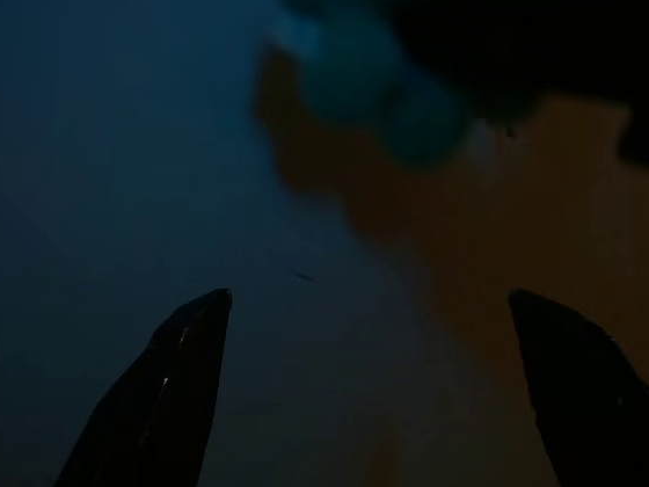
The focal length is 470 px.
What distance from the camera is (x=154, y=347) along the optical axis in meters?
0.085

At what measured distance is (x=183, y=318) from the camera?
92 mm

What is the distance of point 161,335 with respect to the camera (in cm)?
8.8

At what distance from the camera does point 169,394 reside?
3.03 inches
